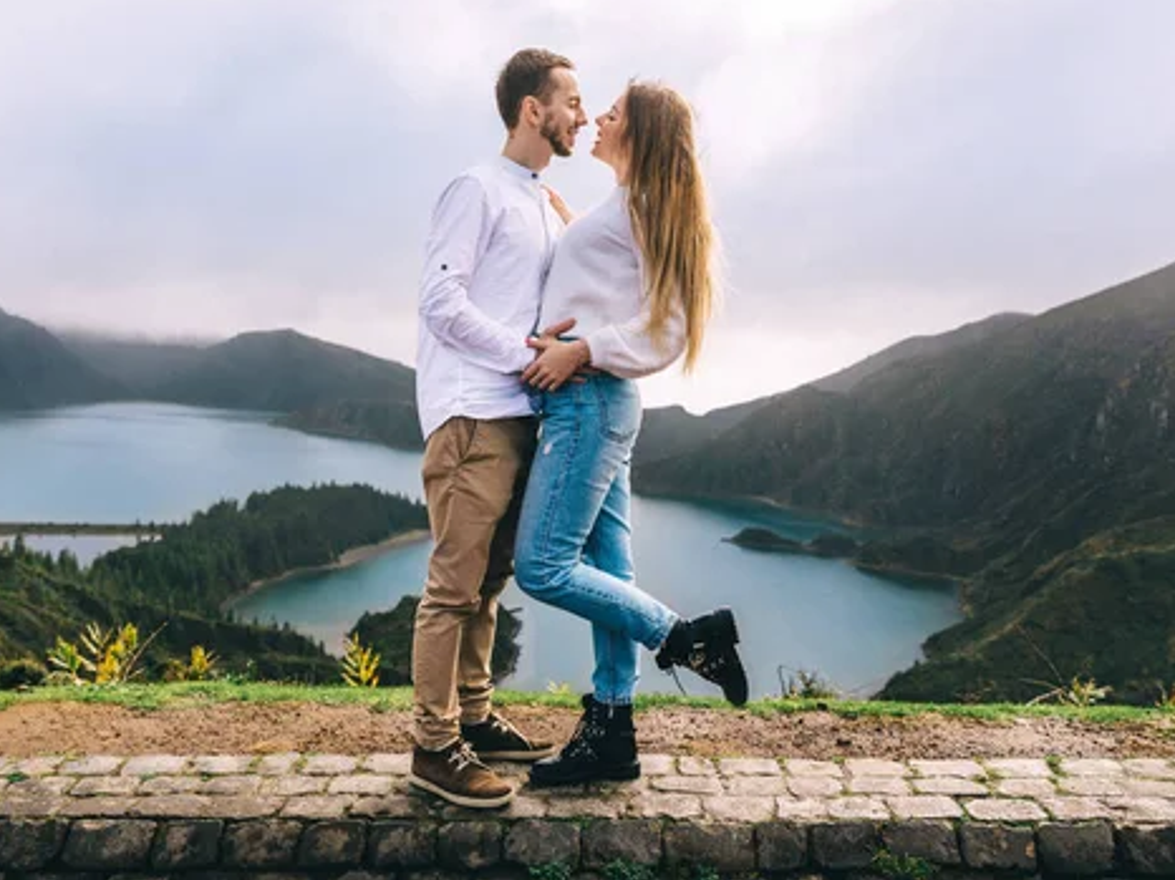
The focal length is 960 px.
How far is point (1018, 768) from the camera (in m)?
4.508
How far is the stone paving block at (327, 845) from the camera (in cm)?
381.1
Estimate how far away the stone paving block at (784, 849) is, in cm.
378.7
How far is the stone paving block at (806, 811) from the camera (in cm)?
394.9
